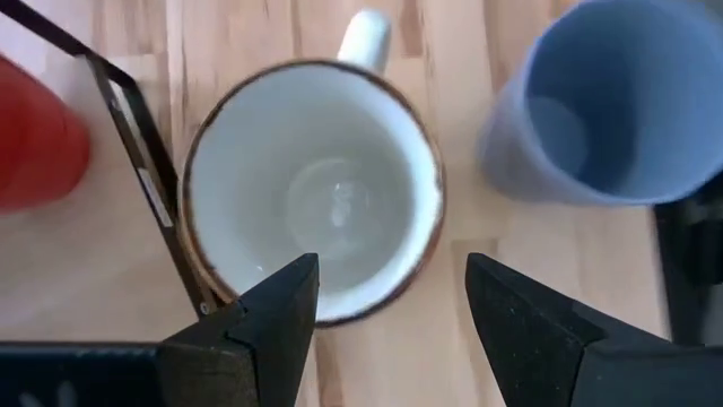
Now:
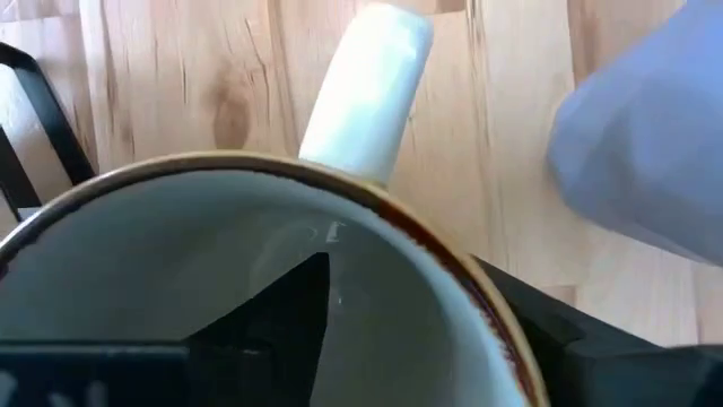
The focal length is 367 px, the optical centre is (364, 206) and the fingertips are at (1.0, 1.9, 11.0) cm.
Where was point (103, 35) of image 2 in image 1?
[182, 66]
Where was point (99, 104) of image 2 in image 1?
[176, 108]
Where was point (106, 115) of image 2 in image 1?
[180, 115]
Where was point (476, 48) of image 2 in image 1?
[430, 79]
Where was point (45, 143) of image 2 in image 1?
[138, 134]
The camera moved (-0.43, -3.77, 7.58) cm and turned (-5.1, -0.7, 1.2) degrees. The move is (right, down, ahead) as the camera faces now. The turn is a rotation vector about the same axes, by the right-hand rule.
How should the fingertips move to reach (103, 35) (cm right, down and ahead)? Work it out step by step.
Match in image 1: (182, 66)
Lens distortion: small
Without the rotation = (182, 66) rotated by (5.1, 0.7, -1.2) degrees = (177, 32)
Disparity in x = 177 - 103 = 74 px
Pixels from centre = 177 - 364 = -187 px
Depth = (focal length * move right - pixels from centre * move ahead) / disparity = (367 * (-0.43) - (-187) * 7.58) / 74 = (-157.81 - (-1417.46)) / 74 = 1259.65 / 74 = 17.0 cm
Right of the camera: about -12.3 cm
Down from the camera: about -8.0 cm
From the fingertips = (right, down, depth) - fingertips = (-12.3, -8.0, 17.0) - (1.0, 1.9, 11.0) = (-13.3, -9.9, 6.0) cm
Between the fingers? no
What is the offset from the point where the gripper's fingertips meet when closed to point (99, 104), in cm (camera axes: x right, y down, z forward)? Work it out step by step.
Match in image 1: (176, 108)
Lens distortion: small
Without the rotation = (176, 108) rotated by (5.1, 0.7, -1.2) degrees = (174, 77)
Disparity in x = 174 - 99 = 75 px
Pixels from centre = 174 - 364 = -190 px
Depth = (focal length * move right - pixels from centre * move ahead) / disparity = (367 * (-0.43) - (-190) * 7.58) / 75 = (-157.81 - (-1440.2)) / 75 = 1282.39 / 75 = 17.1 cm
Right of the camera: about -12.5 cm
Down from the camera: about -4.8 cm
From the fingertips = (right, down, depth) - fingertips = (-12.5, -4.8, 17.1) - (1.0, 1.9, 11.0) = (-13.5, -6.7, 6.1) cm
Between the fingers? no
